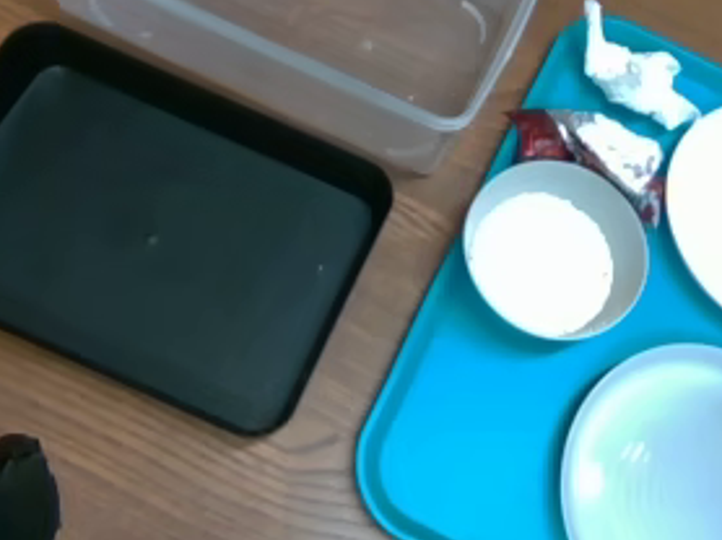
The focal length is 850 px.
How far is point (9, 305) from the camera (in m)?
0.506
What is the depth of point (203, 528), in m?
0.478
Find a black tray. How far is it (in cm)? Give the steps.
Position in the image: (110, 211)
Edges: (64, 353), (184, 83)
Size in pixels = √((184 − 64)² + (353 − 83)²) = 295 px
Real size ≈ 18.8 cm
Distance from the camera = focal length × real size ÷ size in pixels = 850 × 18.8 ÷ 295 = 54.2 cm
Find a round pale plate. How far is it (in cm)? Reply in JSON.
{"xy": [699, 463], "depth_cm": 53.5}
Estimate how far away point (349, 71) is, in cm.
61.5
